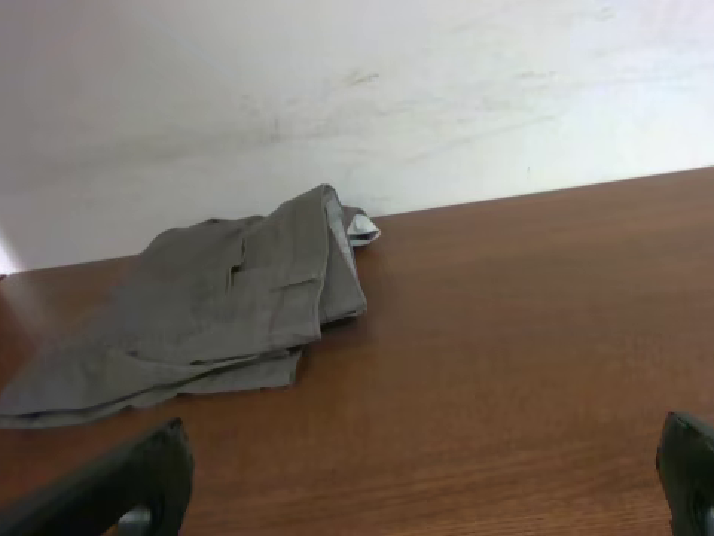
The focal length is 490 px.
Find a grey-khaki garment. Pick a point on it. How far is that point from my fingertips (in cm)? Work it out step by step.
Where the fingertips would meet: at (423, 440), depth ≈ 9.5 cm
Grey-khaki garment: at (234, 289), depth ≈ 43.3 cm
Forward = object depth - fingertip depth = 43.3 - 9.5 = 33.8 cm
Right of the fingertips ≈ -17.4 cm
Down from the fingertips ≈ -1.5 cm
Straight-line distance = √(forward² + right² + down²) = √(33.8² + (-17.4)² + (-1.5)²) = 38.0 cm
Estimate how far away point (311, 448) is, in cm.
31.5
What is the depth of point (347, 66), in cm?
54.3
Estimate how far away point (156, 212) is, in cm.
61.3
